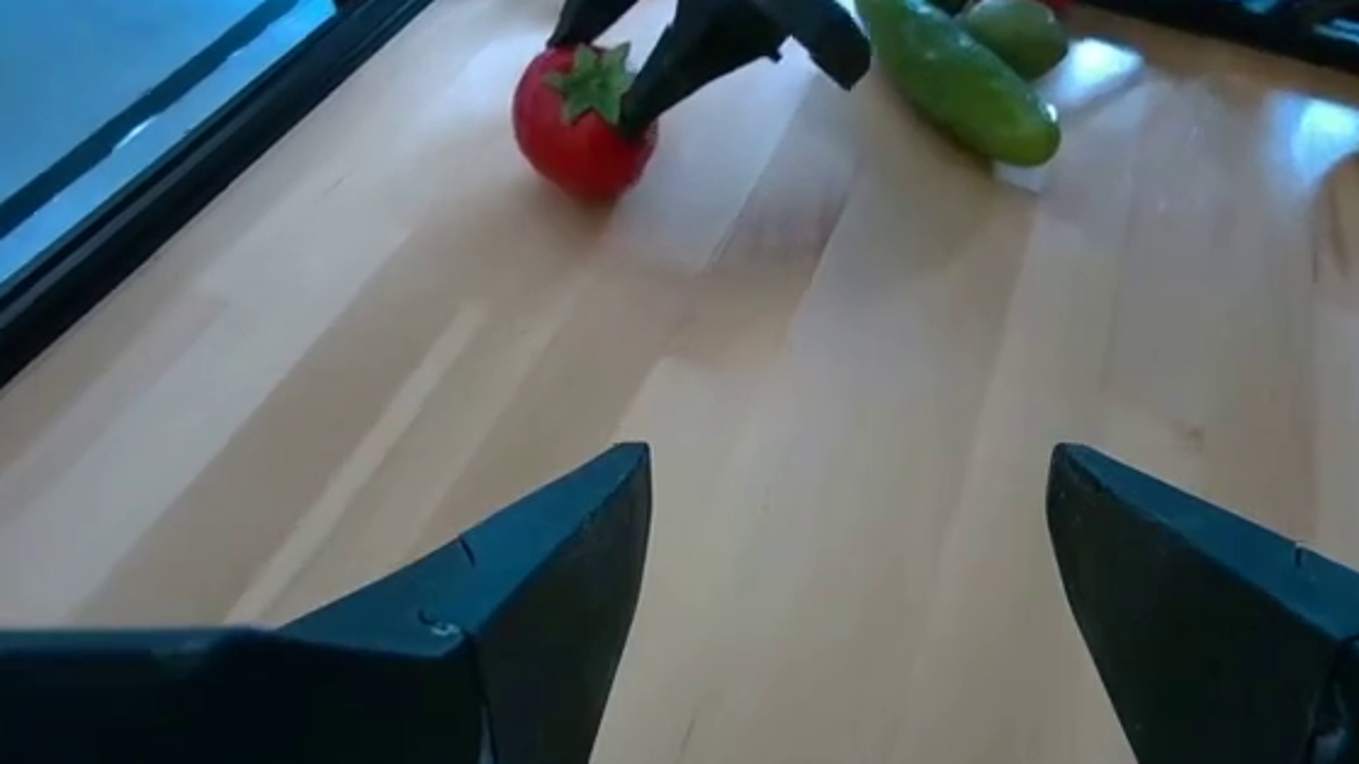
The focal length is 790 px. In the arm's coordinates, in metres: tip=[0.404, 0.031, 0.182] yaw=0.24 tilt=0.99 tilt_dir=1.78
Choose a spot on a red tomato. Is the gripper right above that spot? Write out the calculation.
Red tomato: at (587, 156)
Spot straight below the gripper: (779, 743)
Offset right in the picture ≈ -0.094 m
Offset up in the picture ≈ 0.241 m
Picture right, in the arm's axes = (cos(yaw), sin(yaw)) = (cos(0.24), sin(0.24)) = (0.971, 0.238)
Picture up, in the arm's axes = (-sin(yaw), cos(yaw)) = (-0.238, 0.971)
Move = offset right × picture right + offset up × picture up = -0.094 × (0.971, 0.238) + 0.241 × (-0.238, 0.971) = (-0.149, 0.212) m
Goal = tip + move = (0.404, 0.031) + (-0.149, 0.212) = (0.255, 0.243) m
Distance to move = √((-0.149)² + 0.212²) = 0.259 m
Lined up (within 0.02 m)? 0.259 ≥ 0.02, so no
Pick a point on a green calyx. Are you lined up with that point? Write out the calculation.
Green calyx: at (591, 86)
Spot straight below the gripper: (779, 743)
Offset right in the picture ≈ -0.092 m
Offset up in the picture ≈ 0.260 m
Picture right, in the arm's axes = (cos(yaw), sin(yaw)) = (cos(0.24), sin(0.24)) = (0.971, 0.238)
Picture up, in the arm's axes = (-sin(yaw), cos(yaw)) = (-0.238, 0.971)
Move = offset right × picture right + offset up × picture up = -0.092 × (0.971, 0.238) + 0.260 × (-0.238, 0.971) = (-0.151, 0.231) m
Goal = tip + move = (0.404, 0.031) + (-0.151, 0.231) = (0.253, 0.262) m
Distance to move = √((-0.151)² + 0.231²) = 0.276 m
Lined up (within 0.02 m)? 0.276 ≥ 0.02, so no
